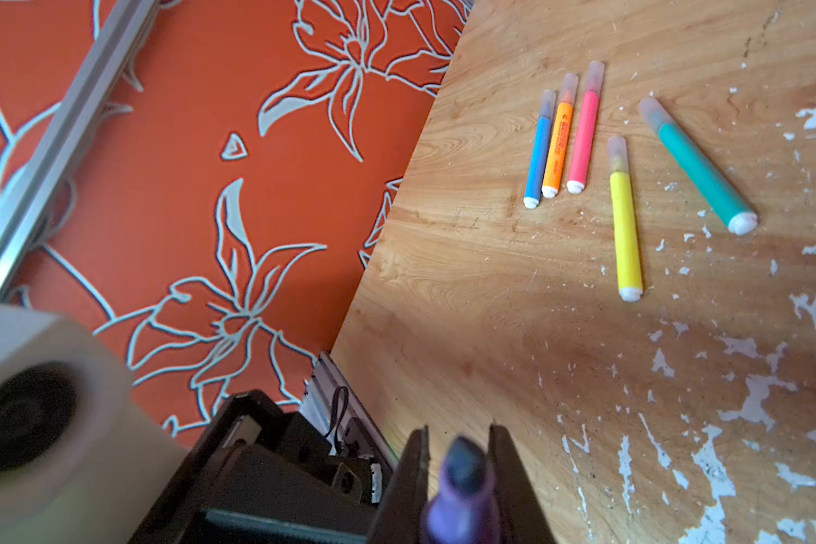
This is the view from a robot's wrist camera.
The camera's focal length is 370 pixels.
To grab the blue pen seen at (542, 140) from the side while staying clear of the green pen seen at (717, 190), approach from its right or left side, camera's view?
Left
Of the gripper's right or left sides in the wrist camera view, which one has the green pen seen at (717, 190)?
Right
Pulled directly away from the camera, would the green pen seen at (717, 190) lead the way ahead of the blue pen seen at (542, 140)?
No
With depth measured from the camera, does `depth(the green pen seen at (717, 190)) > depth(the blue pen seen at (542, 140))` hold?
No
